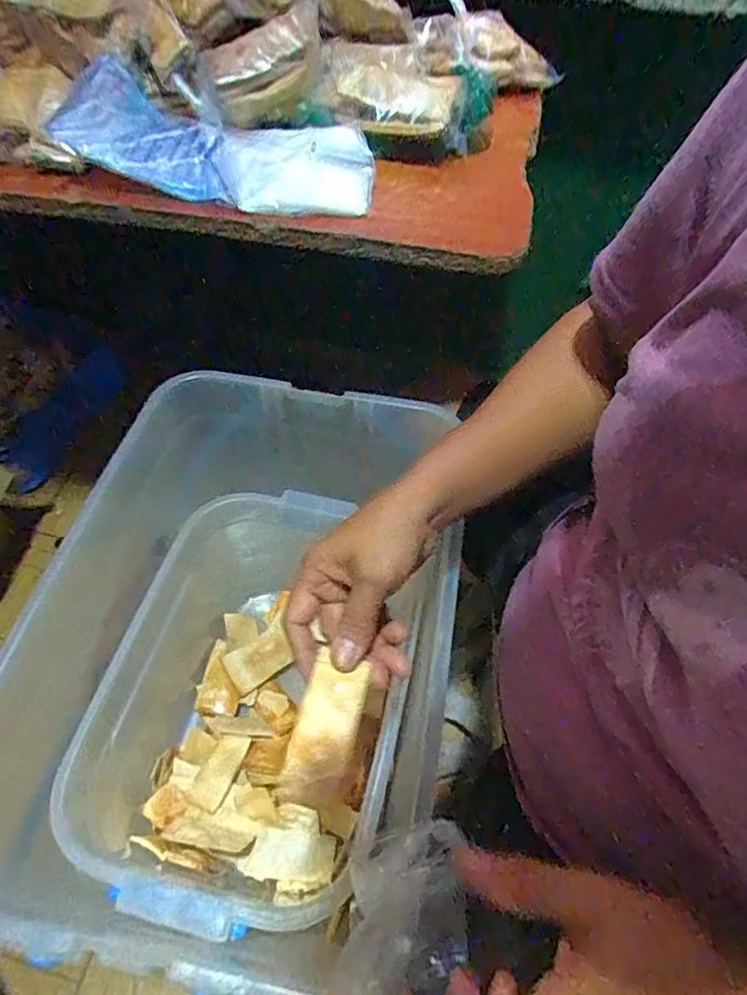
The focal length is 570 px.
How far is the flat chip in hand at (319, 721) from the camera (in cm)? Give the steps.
Edges: (329, 650), (286, 793)
Physical size: about 8.7 cm
Apparent size = sqrt((329 - 286)^2 + (793 - 650)^2) = 149 px
Depth = focal length * physical size / apparent size = 570 * 8.7 / 149 = 33.3 cm
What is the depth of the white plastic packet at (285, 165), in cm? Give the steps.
Edges: (215, 163), (375, 163)
Physical size: about 12.5 cm
Apparent size = 375 - 215 = 160 px
Depth = focal length * physical size / apparent size = 570 * 12.5 / 160 = 44.5 cm
